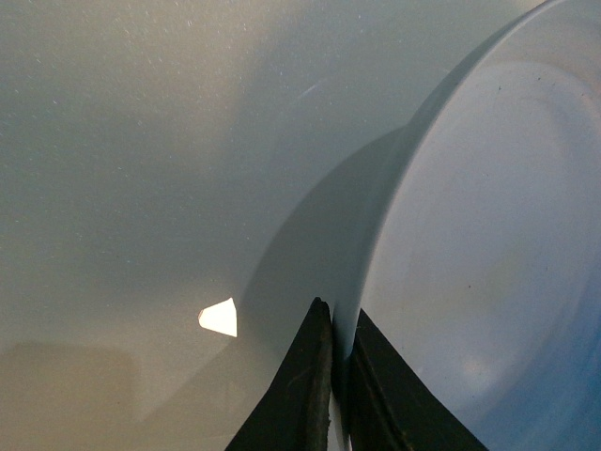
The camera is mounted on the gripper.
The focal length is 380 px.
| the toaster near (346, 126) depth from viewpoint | toaster not visible |
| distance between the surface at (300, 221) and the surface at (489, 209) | 7.1 cm |
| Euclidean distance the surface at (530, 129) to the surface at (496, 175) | 2.2 cm |
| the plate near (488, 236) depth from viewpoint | 14.2 cm |
